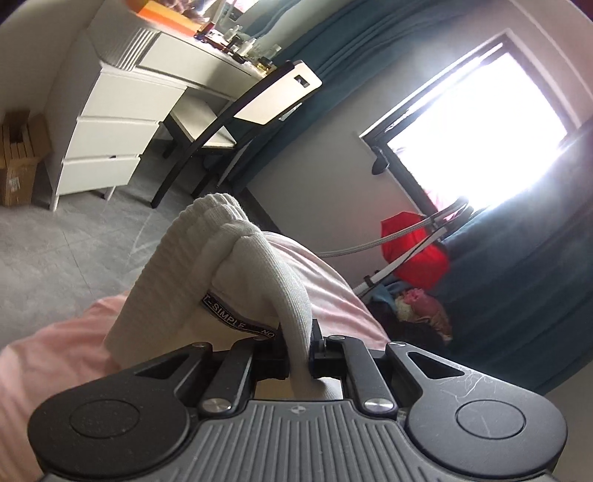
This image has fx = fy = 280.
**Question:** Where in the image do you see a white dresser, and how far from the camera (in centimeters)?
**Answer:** <111, 122>, 67.9 cm

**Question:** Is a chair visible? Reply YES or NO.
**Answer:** YES

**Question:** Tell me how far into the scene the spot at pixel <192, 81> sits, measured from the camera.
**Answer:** 80.1 cm

